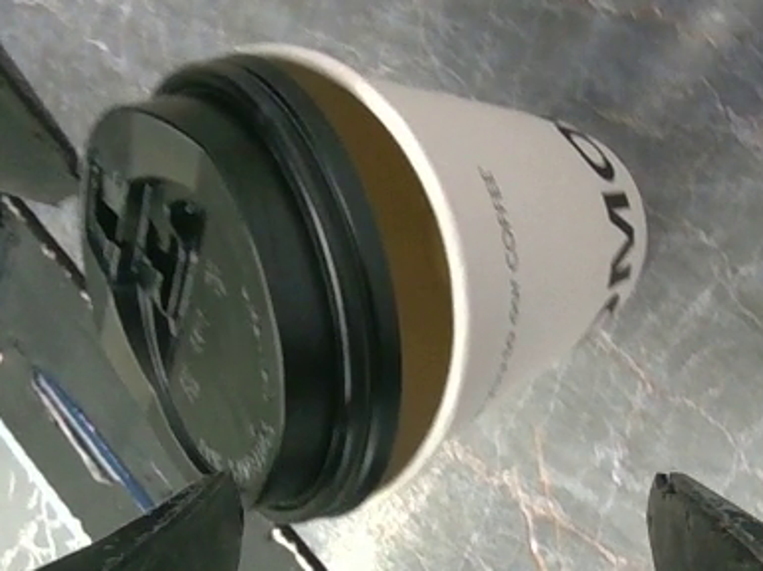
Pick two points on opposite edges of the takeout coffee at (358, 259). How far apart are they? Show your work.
Real size ≈ 7.7 cm
Endpoints: (201, 64), (480, 411)
Size in the image = √((480 - 201)² + (411 - 64)²) = 445 px
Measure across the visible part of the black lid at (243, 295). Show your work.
Real size ≈ 8.1 cm
Endpoints: (180, 73), (307, 518)
Size in the image = √((307 - 180)² + (518 - 73)²) = 463 px
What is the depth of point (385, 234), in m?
0.13
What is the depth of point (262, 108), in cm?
13.7
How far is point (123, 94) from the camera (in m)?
0.34
